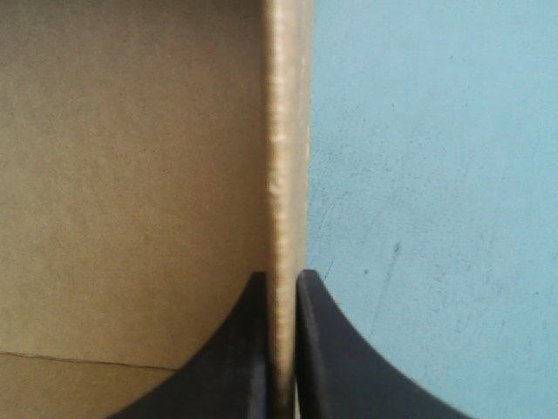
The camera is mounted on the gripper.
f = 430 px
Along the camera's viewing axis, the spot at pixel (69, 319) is 182 millimeters out.
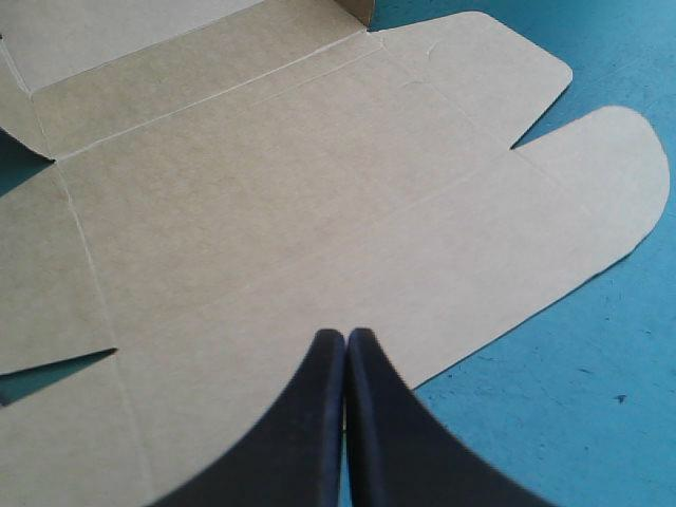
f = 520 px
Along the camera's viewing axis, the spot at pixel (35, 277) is 321 millimeters out.
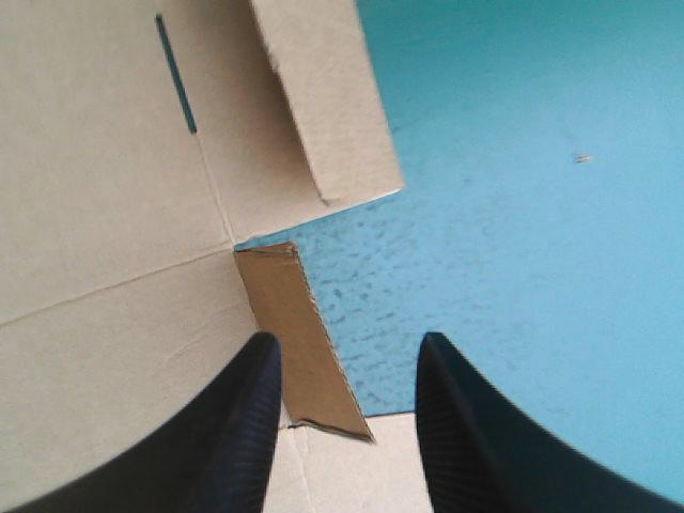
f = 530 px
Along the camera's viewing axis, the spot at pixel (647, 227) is 352 millimeters out.
